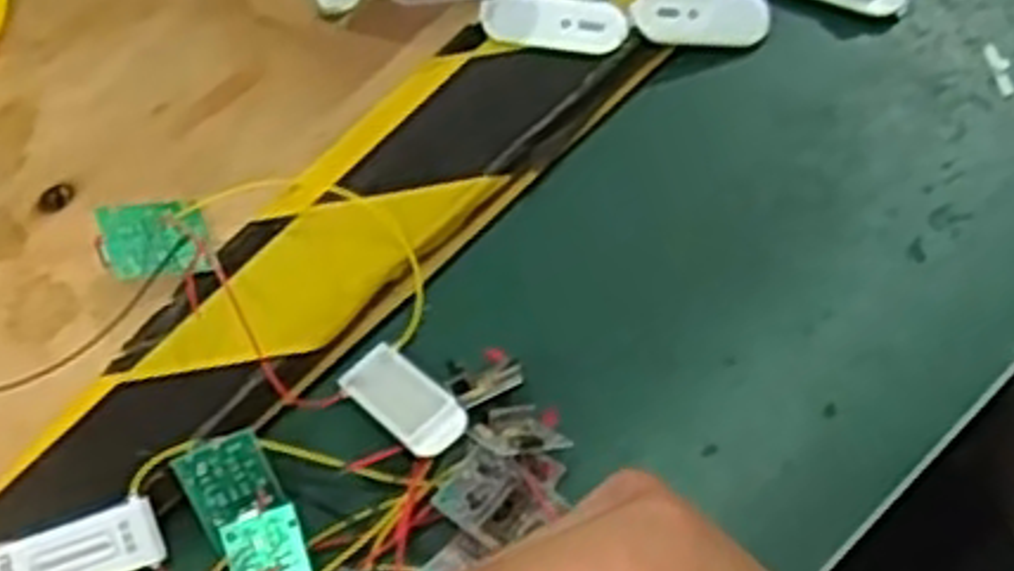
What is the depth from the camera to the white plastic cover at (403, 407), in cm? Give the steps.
Edge pixels: (358, 359), (454, 444)
Physical span parallel to the image plane ≈ 4.0 cm
Span in the image = sqrt((454 - 358)^2 + (444 - 359)^2) = 128 px
Focal length ≈ 1370 px
Distance from the camera = focal length * physical span / span in the image = 1370 * 4.0 / 128 = 42.8 cm
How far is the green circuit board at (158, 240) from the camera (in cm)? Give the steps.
Edge pixels: (97, 240), (210, 240)
Physical span parallel to the image plane ≈ 3.6 cm
Span in the image = 210 - 97 = 113 px
Distance from the camera = focal length * physical span / span in the image = 1370 * 3.6 / 113 = 43.6 cm
